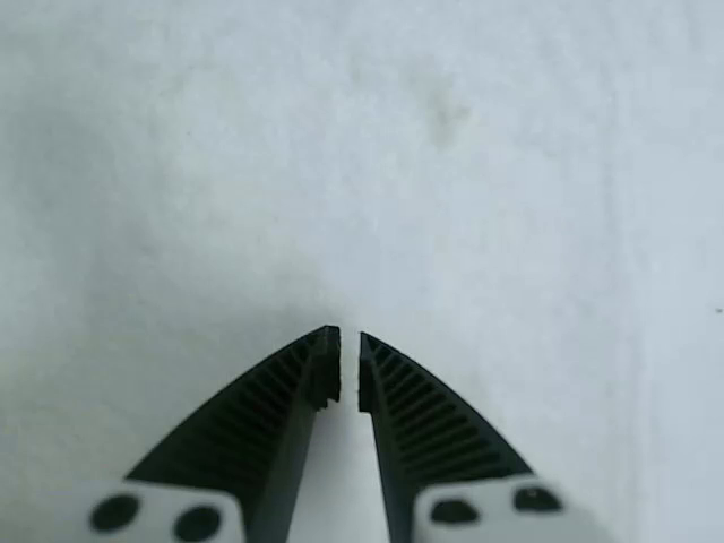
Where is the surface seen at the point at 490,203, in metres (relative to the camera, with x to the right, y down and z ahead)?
(0.033, -0.019, 0.140)

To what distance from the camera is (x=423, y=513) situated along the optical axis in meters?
0.073

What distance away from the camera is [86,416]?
132mm

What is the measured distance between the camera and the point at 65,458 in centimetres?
13.0

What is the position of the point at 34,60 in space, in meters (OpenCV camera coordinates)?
(-0.092, -0.058, 0.140)

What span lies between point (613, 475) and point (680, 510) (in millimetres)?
20

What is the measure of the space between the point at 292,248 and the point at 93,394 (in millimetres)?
63

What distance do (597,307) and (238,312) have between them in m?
0.096

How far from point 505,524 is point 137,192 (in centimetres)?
11.9

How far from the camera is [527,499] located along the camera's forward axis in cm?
7.5

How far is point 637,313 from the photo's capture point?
0.138 meters

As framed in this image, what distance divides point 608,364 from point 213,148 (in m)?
0.121

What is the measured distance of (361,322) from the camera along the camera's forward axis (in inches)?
5.34

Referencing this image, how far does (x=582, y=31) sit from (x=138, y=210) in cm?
13.3

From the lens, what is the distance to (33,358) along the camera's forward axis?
0.133 m

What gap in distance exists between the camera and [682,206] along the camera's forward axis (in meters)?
0.142

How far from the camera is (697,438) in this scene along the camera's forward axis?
13.6cm

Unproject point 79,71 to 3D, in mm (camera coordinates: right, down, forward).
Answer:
(-80, -55, 140)
